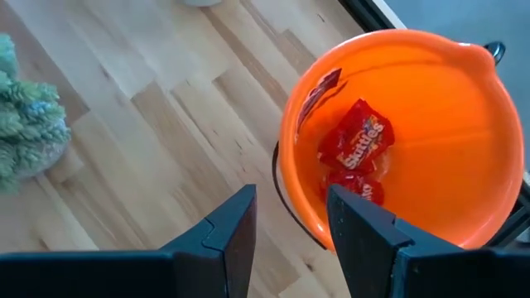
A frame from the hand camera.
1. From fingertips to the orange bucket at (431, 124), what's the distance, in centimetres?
That's about 19.8 cm.
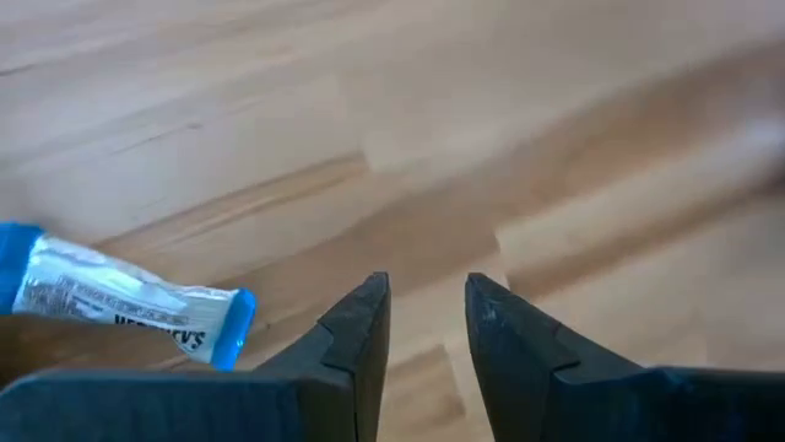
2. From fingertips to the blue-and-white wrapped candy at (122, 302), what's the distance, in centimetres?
That's about 10.8 cm.
